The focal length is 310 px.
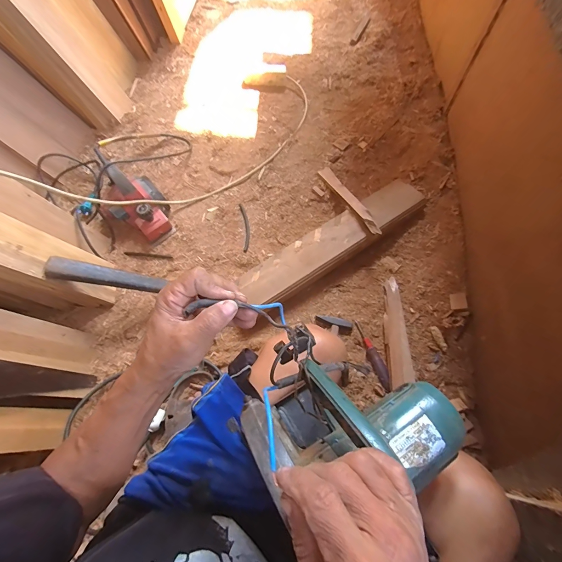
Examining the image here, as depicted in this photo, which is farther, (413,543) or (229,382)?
(229,382)

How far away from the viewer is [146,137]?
3.488 feet

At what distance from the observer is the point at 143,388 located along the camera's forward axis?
1.076ft

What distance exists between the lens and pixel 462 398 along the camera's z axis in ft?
2.32

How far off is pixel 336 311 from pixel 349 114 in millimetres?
795

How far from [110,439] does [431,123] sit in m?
1.21

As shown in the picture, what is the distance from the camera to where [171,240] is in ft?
2.96

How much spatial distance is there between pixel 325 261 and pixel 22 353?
2.209ft

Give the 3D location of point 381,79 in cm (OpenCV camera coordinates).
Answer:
(39.4, -78.7, 121.1)

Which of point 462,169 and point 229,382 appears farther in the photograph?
point 462,169

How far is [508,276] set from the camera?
64.8cm

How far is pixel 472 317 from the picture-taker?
29.47 inches

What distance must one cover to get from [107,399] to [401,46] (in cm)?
157.6

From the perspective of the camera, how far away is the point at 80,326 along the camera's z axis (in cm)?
78.2

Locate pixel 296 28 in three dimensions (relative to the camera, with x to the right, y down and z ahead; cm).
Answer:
(6.8, -112.2, 137.8)

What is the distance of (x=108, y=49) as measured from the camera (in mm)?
1099

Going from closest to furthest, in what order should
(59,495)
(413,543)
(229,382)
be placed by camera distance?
(413,543)
(59,495)
(229,382)

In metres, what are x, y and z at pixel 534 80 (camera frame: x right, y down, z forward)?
(0.517, -0.408, 0.630)

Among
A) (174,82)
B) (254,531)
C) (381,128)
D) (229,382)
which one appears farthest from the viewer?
(174,82)

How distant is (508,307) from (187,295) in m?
0.65

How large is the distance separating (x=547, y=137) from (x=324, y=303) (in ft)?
1.84

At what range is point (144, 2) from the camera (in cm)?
122.6

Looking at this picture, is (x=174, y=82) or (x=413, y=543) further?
(x=174, y=82)
